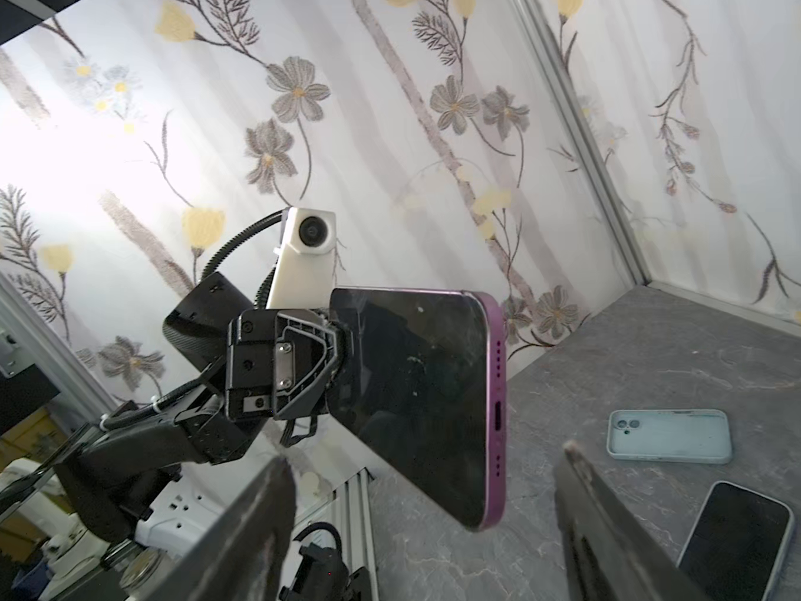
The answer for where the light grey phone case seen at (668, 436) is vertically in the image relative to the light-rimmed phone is up.
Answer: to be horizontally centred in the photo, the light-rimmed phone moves left.
